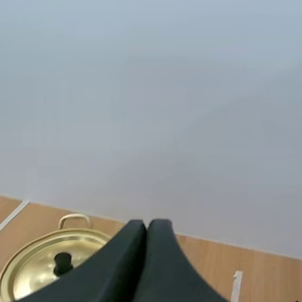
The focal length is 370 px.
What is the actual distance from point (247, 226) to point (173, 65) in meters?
0.32

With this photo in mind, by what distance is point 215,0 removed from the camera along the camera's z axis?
46.4 centimetres

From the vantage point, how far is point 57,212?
0.72 metres

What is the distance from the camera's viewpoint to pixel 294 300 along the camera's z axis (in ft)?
1.76

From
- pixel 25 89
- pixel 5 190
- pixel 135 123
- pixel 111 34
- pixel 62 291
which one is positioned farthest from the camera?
pixel 5 190

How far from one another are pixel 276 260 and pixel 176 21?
16.49 inches

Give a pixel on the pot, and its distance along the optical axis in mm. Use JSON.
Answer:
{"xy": [48, 268], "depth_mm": 509}

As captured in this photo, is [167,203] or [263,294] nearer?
[263,294]

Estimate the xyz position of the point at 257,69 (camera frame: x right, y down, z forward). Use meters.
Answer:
(0.148, -0.114, 0.492)

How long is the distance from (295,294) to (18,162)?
1.845ft

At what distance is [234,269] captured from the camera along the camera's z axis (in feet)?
1.94

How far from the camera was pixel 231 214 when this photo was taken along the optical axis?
0.64 meters

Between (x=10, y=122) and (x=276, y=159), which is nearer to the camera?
(x=276, y=159)

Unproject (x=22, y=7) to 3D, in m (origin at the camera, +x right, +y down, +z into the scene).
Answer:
(-0.194, -0.219, 0.570)

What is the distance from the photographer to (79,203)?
755mm

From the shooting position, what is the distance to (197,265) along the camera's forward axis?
1.966 ft

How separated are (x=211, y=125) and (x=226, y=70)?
0.10 metres

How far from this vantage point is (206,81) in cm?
52.9
